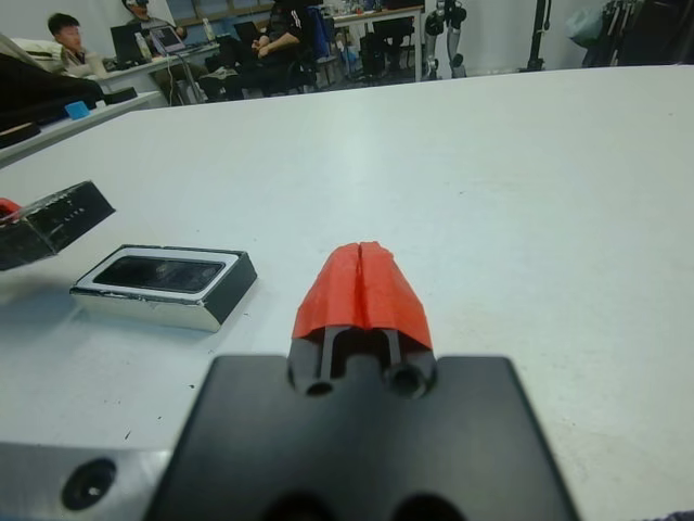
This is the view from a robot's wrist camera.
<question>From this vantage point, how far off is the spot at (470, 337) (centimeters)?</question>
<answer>Maybe 14.6 cm.</answer>
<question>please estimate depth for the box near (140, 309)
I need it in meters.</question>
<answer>0.187 m from the camera.</answer>
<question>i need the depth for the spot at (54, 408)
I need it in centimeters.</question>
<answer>15.6 cm from the camera.</answer>
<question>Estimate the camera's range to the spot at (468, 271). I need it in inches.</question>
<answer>Roughly 7.0 in.</answer>
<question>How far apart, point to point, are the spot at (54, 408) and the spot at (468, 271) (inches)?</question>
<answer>Straight line: 8.8 in.</answer>
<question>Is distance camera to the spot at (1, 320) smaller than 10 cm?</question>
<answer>No.</answer>
